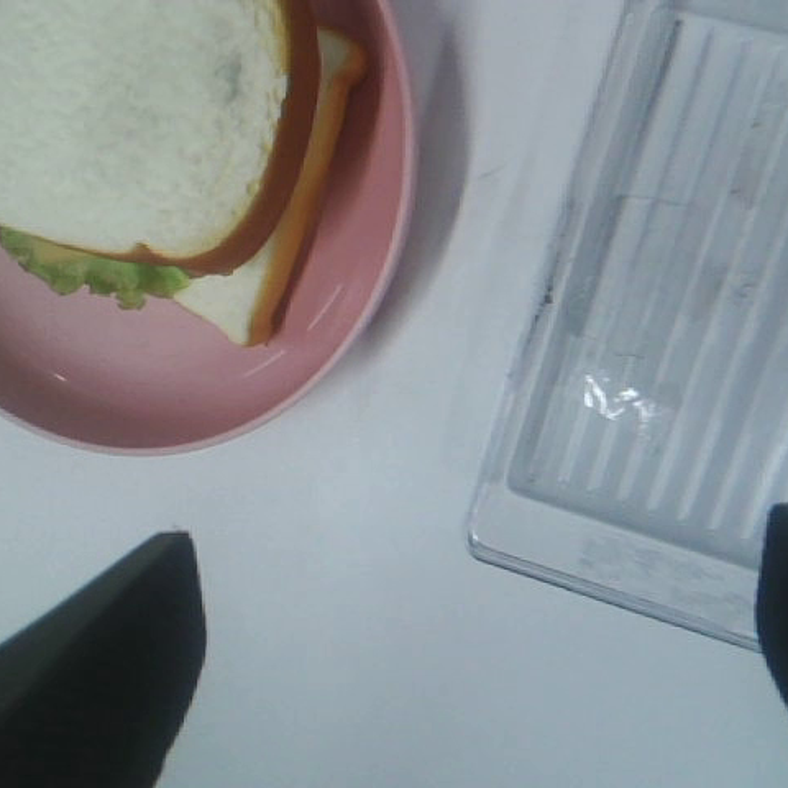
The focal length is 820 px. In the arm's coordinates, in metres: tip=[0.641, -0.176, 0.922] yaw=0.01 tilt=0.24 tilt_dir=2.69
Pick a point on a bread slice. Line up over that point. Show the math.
Bread slice: pixel (123, 130)
Where the gripper would land: (564, 330)
Error right in the picture ~ -0.127 m
Error up in the picture ~ 0.064 m
Picture right, in the arm's axes = (cos(yaw), sin(yaw)) = (cos(0.01), sin(0.01)) = (1.000, 0.010)
Picture up, in the arm's axes = (-sin(yaw), cos(yaw)) = (-0.010, 1.000)
Move = error right * picture right + error up * picture up = -0.127 * (1.000, 0.010) + 0.064 * (-0.010, 1.000) = (-0.128, 0.063) m
Goal = tip + move = (0.641, -0.176) + (-0.128, 0.063) = (0.513, -0.113) m
Distance to move = sqrt((-0.128)**2 + 0.063**2) = 0.143 m
Lined up already (within 0.02 m)? 0.143 >= 0.02, so no
